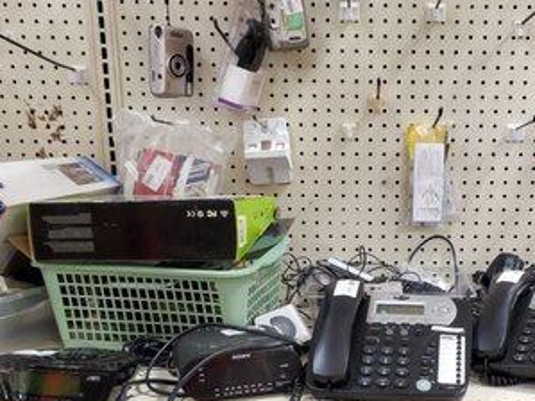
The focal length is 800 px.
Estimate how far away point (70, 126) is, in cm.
136.7
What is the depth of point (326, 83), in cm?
134.8
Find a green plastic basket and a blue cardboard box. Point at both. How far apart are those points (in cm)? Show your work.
Green plastic basket: at (156, 298), depth ≈ 116.9 cm
Blue cardboard box: at (13, 197), depth ≈ 114.1 cm
Difference across the image ≈ 24.3 cm
Depth difference = 116.9 - 114.1 = 2.8 cm
Distance = sqrt(difference across the image^2 + depth difference^2) = sqrt(24.3^2 + 2.8^2) = 24.5 cm
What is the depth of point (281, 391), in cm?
108.9
